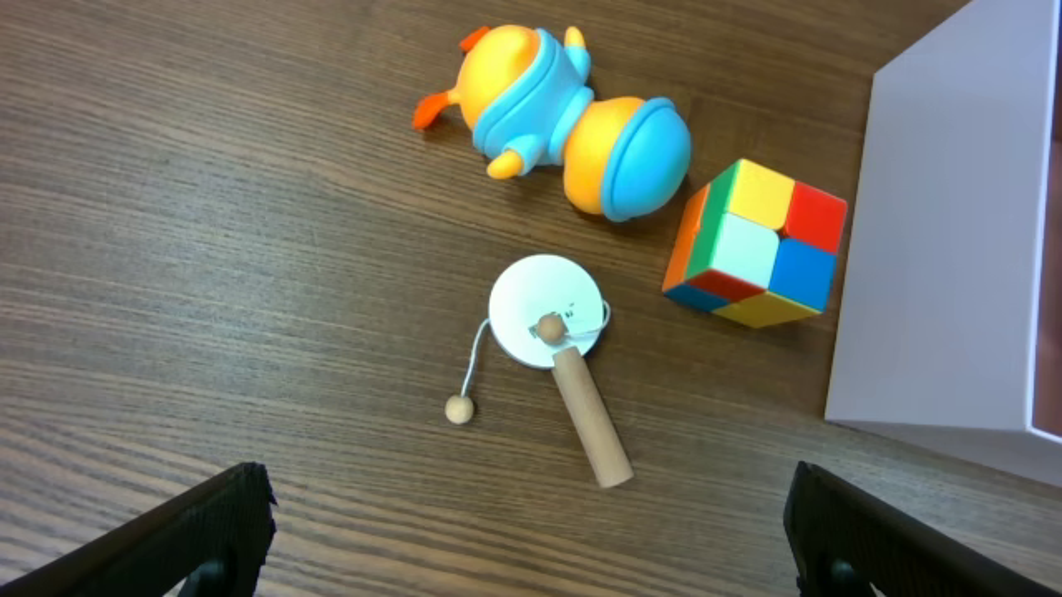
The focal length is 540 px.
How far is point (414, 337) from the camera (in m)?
0.23
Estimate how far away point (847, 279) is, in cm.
26.4
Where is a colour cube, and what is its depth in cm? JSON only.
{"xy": [754, 257], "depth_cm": 20.9}
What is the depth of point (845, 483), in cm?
8.2
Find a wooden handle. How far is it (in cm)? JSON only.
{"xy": [603, 446], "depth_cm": 21.9}
